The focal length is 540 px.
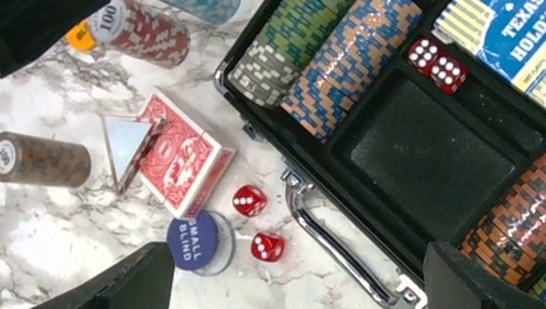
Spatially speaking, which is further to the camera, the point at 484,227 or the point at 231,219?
the point at 231,219

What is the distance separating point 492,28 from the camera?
0.990 ft

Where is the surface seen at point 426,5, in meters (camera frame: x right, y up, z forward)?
(0.097, 0.093, 0.338)

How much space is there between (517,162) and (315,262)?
0.152 m

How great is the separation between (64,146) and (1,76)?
18.5 cm

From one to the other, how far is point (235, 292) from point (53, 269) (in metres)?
0.195

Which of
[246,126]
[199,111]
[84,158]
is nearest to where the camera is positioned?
[246,126]

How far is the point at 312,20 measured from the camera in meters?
0.343

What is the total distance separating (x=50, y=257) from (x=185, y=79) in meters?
0.210

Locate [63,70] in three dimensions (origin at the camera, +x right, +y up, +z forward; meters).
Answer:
(-0.190, 0.075, 0.515)

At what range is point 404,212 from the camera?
0.336m

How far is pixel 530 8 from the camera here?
0.960ft

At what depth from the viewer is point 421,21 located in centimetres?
32.9

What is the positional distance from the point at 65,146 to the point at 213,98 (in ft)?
0.459

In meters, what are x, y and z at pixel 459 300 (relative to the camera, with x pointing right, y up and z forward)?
(0.040, -0.031, 0.111)

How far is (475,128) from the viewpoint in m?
0.312

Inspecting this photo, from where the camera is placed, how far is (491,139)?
30.6cm

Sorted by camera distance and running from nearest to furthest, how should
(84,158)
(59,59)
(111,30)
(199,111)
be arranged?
(111,30)
(199,111)
(84,158)
(59,59)

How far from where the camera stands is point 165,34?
1.385 feet

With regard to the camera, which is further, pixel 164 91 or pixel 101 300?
pixel 164 91

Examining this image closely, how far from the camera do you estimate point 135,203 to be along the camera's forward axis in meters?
0.459

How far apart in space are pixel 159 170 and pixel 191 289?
0.095 metres

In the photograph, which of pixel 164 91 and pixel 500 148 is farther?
pixel 164 91
